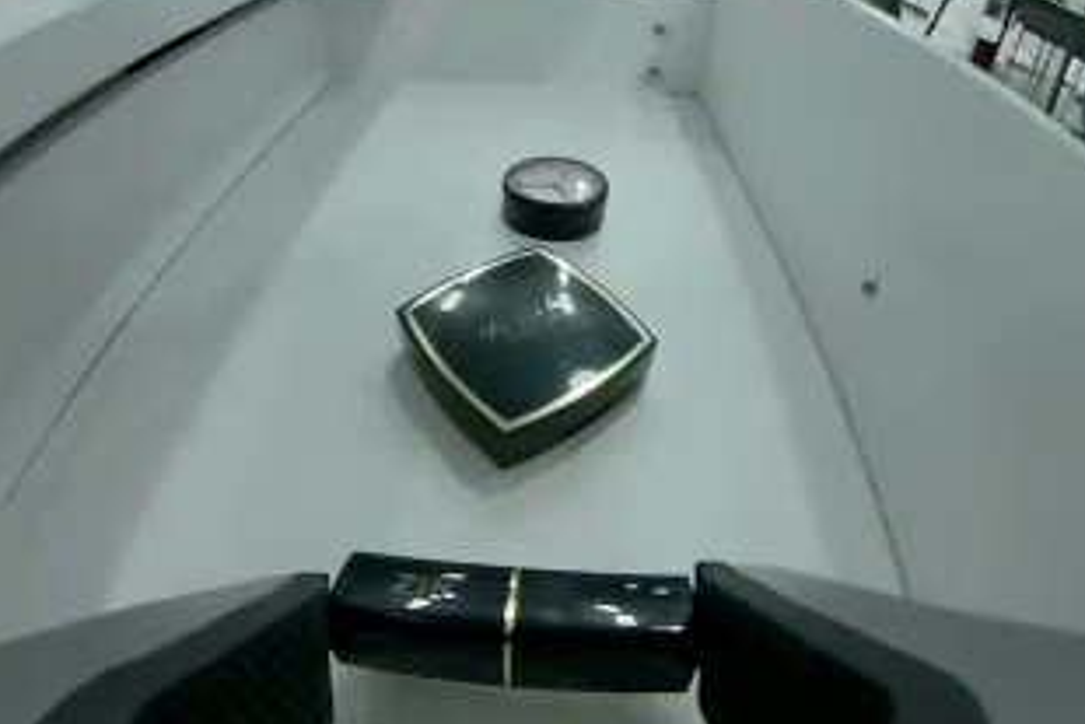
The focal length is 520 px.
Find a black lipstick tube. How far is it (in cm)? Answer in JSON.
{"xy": [512, 624], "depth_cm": 9.7}
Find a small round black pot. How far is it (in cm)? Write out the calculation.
Pixel: (551, 197)
Edges: (502, 199), (607, 199)
Size in the image = 607 − 502 = 105 px
True size ≈ 4.7 cm
Depth = focal length × true size / size in the image = 520 × 4.7 / 105 = 23.3 cm
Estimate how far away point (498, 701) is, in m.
0.11
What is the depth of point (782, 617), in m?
0.07
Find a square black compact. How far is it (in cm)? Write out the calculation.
Pixel: (530, 348)
Edges: (435, 401), (612, 294)
Size in the image = √((612 − 435)² + (401 − 294)²) = 207 px
True size ≈ 6.9 cm
Depth = focal length × true size / size in the image = 520 × 6.9 / 207 = 17.3 cm
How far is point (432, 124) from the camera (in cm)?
32.4
